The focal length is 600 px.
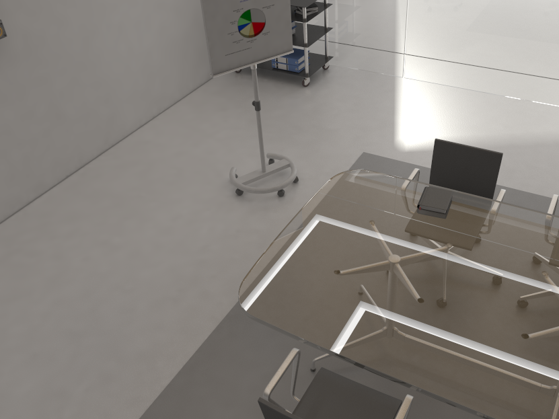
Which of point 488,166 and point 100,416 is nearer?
point 100,416

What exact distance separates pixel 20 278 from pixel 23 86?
1.44m

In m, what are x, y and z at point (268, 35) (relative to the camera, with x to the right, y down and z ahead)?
(-0.08, -1.22, 4.17)

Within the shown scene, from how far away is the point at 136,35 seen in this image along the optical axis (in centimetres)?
534

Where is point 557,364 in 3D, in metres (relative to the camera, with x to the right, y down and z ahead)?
(1.14, 0.63, 2.42)

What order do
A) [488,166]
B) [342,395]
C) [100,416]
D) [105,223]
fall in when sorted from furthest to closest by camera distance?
[105,223] → [488,166] → [100,416] → [342,395]

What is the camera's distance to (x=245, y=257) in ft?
13.6

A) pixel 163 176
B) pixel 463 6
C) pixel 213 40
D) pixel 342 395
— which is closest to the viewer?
pixel 342 395

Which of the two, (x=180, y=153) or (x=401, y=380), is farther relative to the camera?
(x=180, y=153)

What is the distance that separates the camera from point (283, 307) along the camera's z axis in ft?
9.10

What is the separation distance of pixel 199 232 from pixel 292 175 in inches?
34.3

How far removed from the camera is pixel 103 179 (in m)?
5.04

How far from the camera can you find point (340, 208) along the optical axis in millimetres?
3337

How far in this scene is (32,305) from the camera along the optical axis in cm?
393

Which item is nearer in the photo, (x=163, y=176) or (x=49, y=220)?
(x=49, y=220)

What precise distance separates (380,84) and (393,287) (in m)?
3.73

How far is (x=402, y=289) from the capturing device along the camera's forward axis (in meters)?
2.81

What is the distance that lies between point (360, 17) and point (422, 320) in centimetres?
423

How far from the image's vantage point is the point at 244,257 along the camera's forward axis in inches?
163

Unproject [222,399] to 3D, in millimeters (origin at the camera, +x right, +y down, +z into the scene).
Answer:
(-303, 1025, 3251)

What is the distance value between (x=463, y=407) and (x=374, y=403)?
0.48 metres

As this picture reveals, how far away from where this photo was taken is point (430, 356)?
2493 millimetres

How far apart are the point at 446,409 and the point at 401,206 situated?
1098 mm
